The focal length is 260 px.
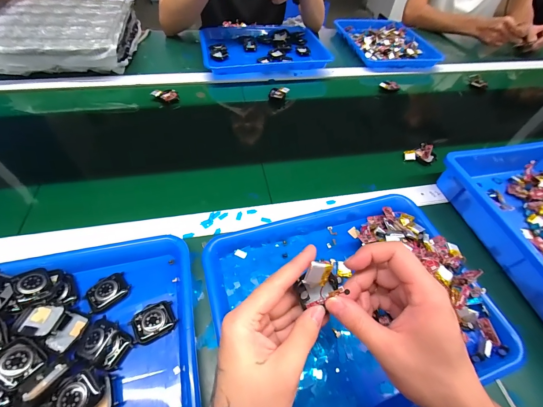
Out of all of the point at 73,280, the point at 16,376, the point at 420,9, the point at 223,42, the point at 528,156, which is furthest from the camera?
the point at 420,9

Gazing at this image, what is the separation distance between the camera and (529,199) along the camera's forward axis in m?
0.442

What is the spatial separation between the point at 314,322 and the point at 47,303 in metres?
0.295

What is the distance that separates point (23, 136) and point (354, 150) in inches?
71.24

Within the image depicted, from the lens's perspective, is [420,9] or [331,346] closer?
[331,346]

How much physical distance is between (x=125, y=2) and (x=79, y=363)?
2.675 ft

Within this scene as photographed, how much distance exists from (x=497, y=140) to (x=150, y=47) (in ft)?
4.556

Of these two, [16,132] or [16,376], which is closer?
[16,376]

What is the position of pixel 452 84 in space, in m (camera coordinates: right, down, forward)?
(0.823, -0.539, 1.181)

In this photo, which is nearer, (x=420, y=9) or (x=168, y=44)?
(x=168, y=44)

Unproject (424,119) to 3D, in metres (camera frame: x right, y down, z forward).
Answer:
(0.707, -0.388, 1.202)

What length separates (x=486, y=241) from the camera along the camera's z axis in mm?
393

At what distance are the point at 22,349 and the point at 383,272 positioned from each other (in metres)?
0.355

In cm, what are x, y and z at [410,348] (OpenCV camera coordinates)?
(10.0, 10.4, 18.6)

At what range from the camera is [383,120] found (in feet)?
4.560

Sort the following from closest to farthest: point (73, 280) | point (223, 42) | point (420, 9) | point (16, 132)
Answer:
point (73, 280) → point (223, 42) → point (420, 9) → point (16, 132)

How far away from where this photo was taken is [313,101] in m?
1.709

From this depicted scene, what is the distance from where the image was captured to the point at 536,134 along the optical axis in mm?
1004

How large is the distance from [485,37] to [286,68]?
65.6cm

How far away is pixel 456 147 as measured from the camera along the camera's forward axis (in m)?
1.215

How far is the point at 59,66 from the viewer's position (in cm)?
58.8

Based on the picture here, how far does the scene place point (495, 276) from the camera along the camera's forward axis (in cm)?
38.6

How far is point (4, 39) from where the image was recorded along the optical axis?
0.530 metres
